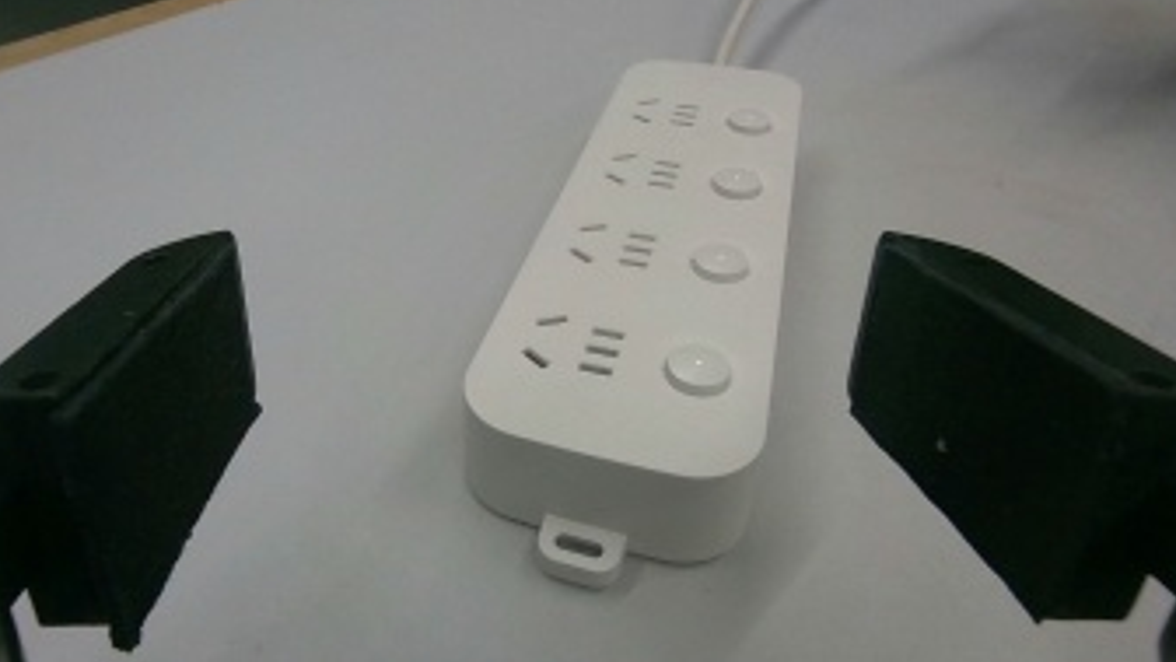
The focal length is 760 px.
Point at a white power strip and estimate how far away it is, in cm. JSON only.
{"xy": [621, 369], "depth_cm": 17.6}
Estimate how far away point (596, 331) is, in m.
0.187
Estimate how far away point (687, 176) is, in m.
0.241
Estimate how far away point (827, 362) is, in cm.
21.9
